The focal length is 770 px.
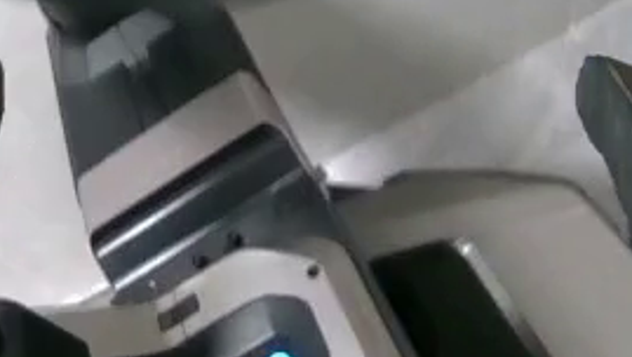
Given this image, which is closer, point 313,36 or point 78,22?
point 78,22

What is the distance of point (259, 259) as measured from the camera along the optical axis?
1.600 feet

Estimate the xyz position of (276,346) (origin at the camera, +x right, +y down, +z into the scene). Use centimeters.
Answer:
(-2.4, 9.9, 47.1)

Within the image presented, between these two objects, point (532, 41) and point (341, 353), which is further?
point (532, 41)

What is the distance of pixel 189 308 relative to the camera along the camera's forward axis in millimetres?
487

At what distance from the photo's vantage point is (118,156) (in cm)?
57.4

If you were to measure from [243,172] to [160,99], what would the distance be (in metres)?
0.10

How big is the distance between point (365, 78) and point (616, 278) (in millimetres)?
369

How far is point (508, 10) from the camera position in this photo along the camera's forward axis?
907 mm

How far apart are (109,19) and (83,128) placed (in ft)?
0.30

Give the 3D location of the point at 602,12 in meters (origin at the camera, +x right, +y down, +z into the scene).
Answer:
(0.345, -0.202, 0.948)

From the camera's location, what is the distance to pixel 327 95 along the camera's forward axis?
0.95 meters

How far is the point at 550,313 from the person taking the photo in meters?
0.69

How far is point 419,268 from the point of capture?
716 millimetres

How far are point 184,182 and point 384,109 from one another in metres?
0.50

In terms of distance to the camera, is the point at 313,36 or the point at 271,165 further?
the point at 313,36

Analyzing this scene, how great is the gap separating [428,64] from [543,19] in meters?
0.14

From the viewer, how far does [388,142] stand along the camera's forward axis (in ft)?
3.36

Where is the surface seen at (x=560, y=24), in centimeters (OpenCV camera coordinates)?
(29.5, -18.7, 94.7)

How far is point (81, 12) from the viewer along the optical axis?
607mm

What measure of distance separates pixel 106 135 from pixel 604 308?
441 mm
